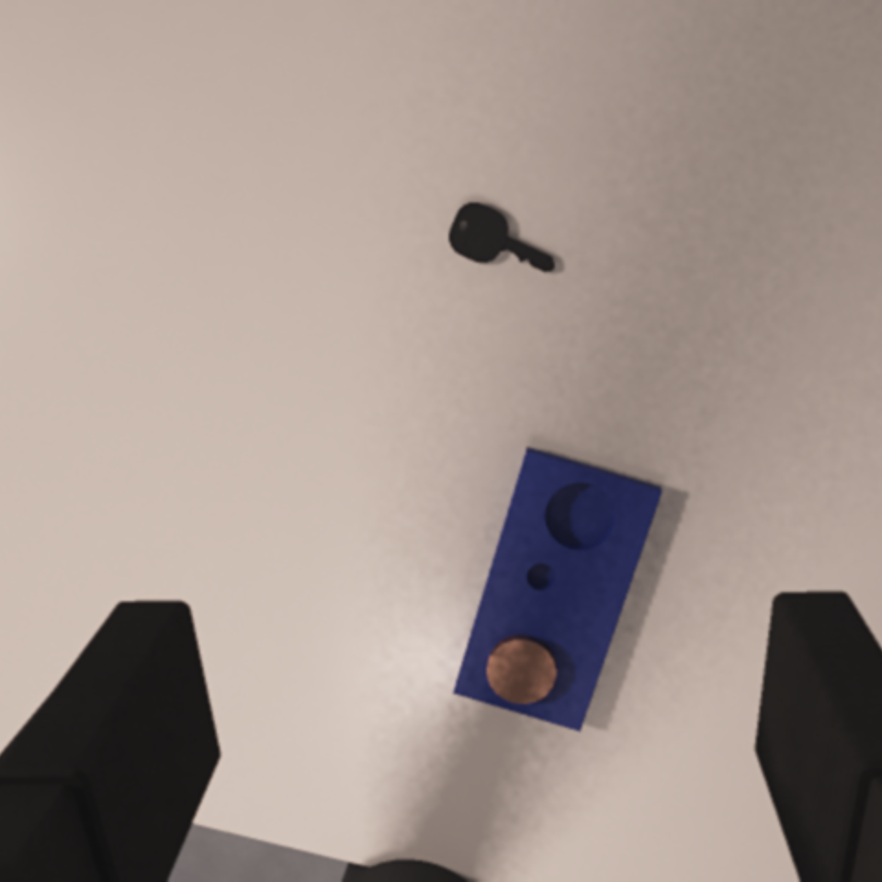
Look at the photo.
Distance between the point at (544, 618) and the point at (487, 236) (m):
0.178
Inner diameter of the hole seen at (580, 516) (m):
0.032
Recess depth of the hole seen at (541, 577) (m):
0.007
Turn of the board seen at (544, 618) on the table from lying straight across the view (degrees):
75
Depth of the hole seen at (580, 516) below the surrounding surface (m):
0.008
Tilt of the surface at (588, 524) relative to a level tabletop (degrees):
0
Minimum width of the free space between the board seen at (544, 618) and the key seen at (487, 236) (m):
0.080
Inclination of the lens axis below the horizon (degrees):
76
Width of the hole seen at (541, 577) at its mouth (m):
0.014
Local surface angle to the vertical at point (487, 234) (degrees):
90
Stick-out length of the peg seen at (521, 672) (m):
0.006
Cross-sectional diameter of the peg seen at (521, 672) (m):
0.032
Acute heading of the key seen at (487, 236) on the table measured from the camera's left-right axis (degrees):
24
